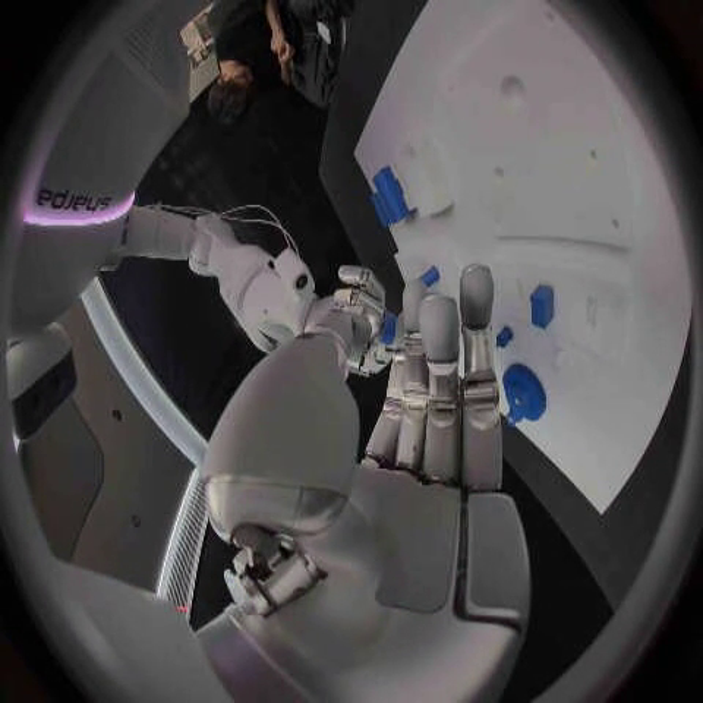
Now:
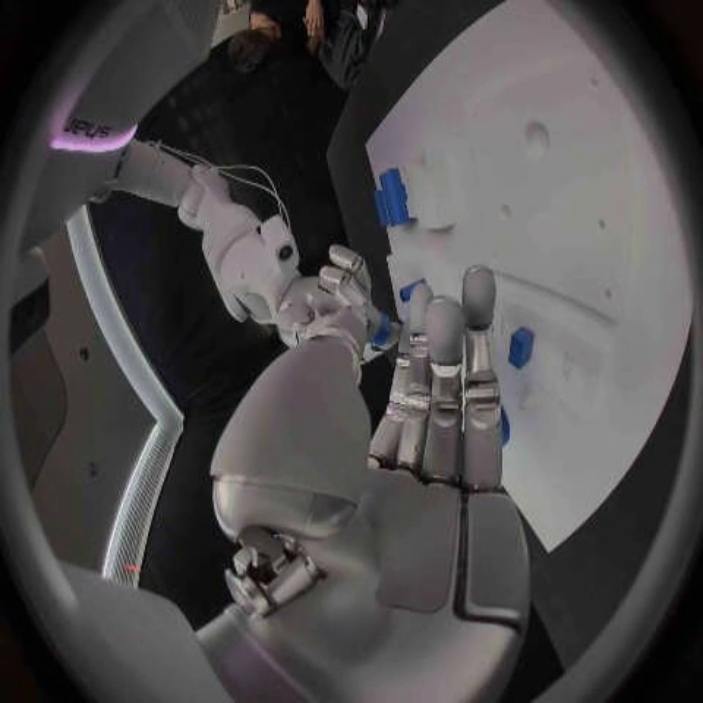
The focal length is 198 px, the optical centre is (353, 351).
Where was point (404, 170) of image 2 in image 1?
[396, 166]
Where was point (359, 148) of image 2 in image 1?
[349, 158]
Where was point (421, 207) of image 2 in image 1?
[418, 196]
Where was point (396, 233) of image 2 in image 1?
[399, 230]
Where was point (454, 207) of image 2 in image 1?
[450, 186]
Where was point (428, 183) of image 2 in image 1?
[420, 171]
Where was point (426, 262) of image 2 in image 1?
[434, 249]
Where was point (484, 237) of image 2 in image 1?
[484, 207]
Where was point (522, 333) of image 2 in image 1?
[541, 291]
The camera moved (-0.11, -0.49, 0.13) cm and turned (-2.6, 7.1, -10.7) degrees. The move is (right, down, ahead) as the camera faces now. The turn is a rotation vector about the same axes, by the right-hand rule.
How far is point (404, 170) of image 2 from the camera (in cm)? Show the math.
Same point in image 1: (396, 166)
Lens distortion: too large to triangulate
Depth by eye ≈ 19.3 cm
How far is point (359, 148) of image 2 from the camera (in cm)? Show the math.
Same point in image 1: (349, 158)
Lens distortion: small
Without the rotation = (349, 158) rotated by (2.6, -7.1, 10.7) degrees = (362, 140)
Disparity in y = 140 - 148 = -8 px, too small to triangulate
Depth by eye ≈ 30.5 cm
